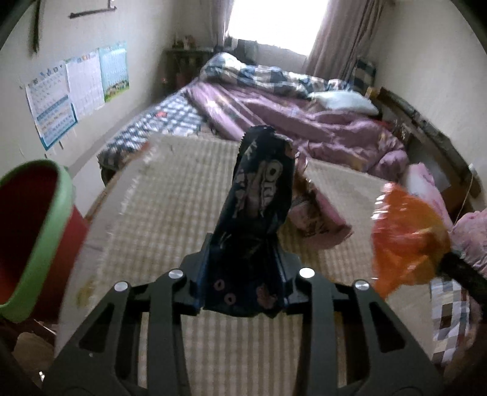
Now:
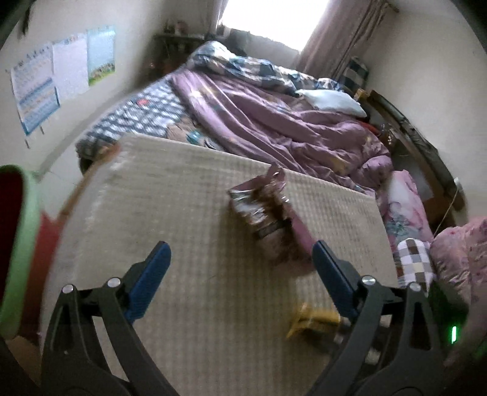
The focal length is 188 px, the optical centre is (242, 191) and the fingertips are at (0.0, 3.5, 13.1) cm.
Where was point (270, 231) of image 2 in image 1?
[297, 203]
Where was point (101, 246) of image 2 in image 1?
[135, 227]
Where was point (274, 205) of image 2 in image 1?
[298, 182]
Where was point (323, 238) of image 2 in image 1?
[347, 216]
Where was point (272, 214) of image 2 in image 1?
[297, 189]
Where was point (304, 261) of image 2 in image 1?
[332, 233]
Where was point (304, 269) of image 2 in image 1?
[332, 242]
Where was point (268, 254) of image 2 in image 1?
[296, 225]
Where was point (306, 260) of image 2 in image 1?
[334, 233]
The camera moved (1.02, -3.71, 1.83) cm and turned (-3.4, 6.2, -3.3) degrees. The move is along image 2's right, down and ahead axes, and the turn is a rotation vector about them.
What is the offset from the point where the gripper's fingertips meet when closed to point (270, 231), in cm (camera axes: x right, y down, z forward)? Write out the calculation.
In image 1: (297, 203)
Lens distortion: small
With the camera's turn undone = (297, 203) rotated by (3.4, -6.2, 3.3) degrees = (275, 194)
Disparity in y = 194 - 231 = -37 px
Pixels from centre = 194 - 191 = 3 px
Depth = (focal length * move down - pixels from centre * move ahead) / disparity = (188 * (-3.71) - 3 * 1.83) / (-37) = (-697.48 - 5.49) / (-37) = -702.97 / (-37) = 19.0 cm
Right of the camera = (x - centre x) * depth / focal length = (270 - 242) * 19.0 / 188 = 2.8 cm
Down from the camera = (y - centre y) * depth / focal length = (231 - 191) * 19.0 / 188 = 4.0 cm
From the fingertips = (right, down, depth) - fingertips = (2.8, 4.0, 19.0) - (0.0, 3.5, 13.1) = (2.8, 0.5, 5.9) cm
If I closed now, would that point be between the fingertips? no
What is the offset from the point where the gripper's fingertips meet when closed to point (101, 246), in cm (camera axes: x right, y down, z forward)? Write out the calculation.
In image 1: (135, 227)
Lens distortion: too large to triangulate
Estimated depth ≈ 15.7 cm
Right of the camera ≈ -15.7 cm
Down from the camera ≈ 6.1 cm
From the fingertips = (right, down, depth) - fingertips = (-15.7, 6.1, 15.7) - (0.0, 3.5, 13.1) = (-15.7, 2.6, 2.6) cm
If I closed now, would that point be between the fingertips? no
